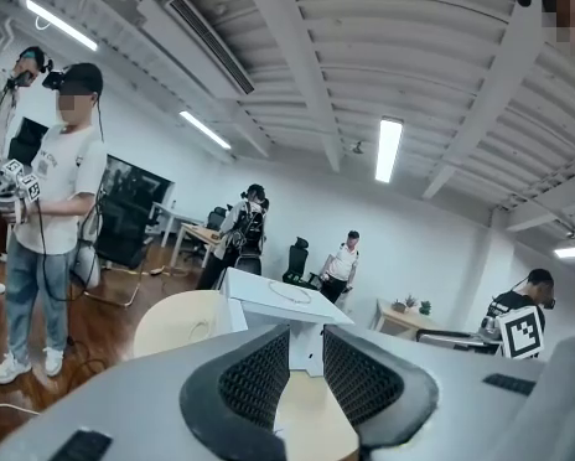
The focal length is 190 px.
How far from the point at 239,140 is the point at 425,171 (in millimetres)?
3991

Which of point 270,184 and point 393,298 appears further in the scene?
point 270,184

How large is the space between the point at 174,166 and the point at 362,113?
13.008 feet

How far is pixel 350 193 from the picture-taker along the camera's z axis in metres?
3.311

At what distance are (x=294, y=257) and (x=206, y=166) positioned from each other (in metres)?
3.411

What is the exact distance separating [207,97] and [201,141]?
1443 mm

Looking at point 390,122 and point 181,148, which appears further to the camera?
point 181,148

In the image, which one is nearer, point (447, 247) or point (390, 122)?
point (390, 122)

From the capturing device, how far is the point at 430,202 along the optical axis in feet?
8.966

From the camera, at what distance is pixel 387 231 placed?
9.745ft

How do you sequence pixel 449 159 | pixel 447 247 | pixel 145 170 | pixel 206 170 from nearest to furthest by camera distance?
pixel 449 159
pixel 447 247
pixel 145 170
pixel 206 170

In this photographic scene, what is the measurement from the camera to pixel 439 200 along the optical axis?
267.3cm

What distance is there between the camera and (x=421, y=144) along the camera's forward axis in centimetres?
205.7

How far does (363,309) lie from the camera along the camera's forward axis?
2.908 meters

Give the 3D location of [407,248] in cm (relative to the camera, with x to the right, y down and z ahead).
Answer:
(201.9, 29.9, 279.8)

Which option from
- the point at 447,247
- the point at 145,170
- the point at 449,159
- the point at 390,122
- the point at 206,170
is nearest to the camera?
the point at 390,122

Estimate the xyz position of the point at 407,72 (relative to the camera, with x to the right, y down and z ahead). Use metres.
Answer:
(1.070, -1.495, 1.238)

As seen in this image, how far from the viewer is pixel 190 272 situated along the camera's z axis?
2.961 metres

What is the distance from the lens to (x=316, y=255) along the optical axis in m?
3.377

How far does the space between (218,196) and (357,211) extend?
10.661ft

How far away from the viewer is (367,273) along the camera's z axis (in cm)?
298.6

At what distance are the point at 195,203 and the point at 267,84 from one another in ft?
11.195

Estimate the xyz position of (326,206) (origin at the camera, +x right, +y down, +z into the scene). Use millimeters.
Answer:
(728, -458, 3448)
